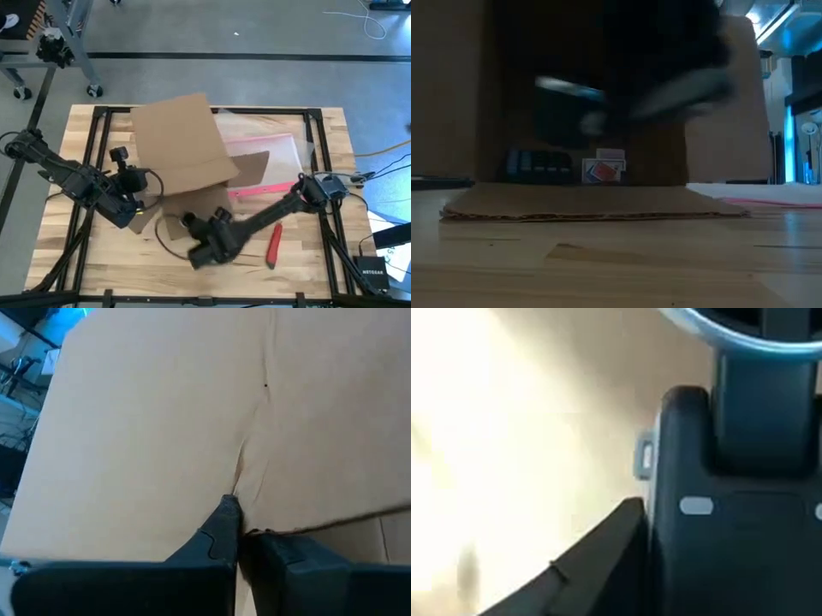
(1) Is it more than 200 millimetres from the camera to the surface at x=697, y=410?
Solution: no
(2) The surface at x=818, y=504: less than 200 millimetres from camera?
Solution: yes
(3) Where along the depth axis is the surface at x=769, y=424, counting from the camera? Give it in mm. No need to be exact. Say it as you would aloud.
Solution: eighty-four millimetres
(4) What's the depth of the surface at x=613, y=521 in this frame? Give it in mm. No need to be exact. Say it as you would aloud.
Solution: ninety-four millimetres
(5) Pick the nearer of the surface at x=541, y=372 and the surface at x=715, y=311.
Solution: the surface at x=715, y=311
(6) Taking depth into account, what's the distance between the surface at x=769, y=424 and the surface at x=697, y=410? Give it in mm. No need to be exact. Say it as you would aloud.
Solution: thirteen millimetres
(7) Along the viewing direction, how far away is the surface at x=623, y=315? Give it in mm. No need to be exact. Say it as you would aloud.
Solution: one hundred eighty millimetres
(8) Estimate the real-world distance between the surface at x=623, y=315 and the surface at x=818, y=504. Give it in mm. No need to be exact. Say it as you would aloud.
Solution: one hundred eighteen millimetres
